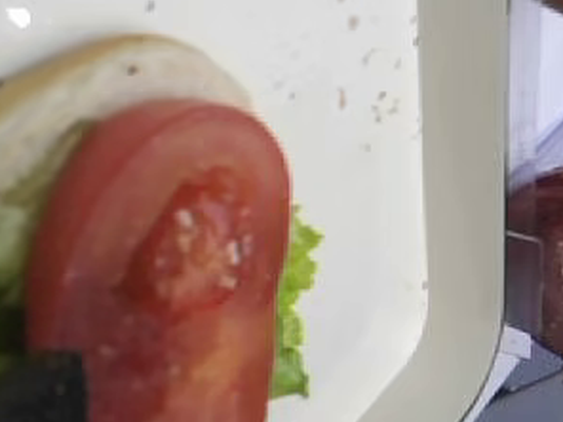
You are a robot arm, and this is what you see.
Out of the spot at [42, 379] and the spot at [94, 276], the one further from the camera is the spot at [94, 276].
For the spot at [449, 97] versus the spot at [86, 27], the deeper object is the spot at [449, 97].
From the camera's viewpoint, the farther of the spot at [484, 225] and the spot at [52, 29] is the spot at [484, 225].
